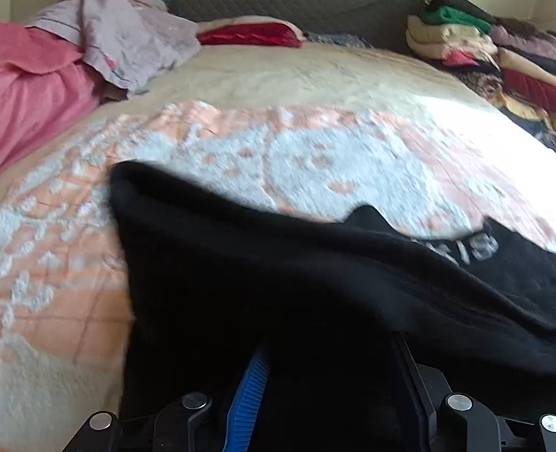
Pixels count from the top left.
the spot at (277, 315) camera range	11cm
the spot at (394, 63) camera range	112cm
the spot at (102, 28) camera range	53cm
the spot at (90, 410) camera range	13cm
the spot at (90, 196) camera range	28cm
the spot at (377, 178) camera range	33cm
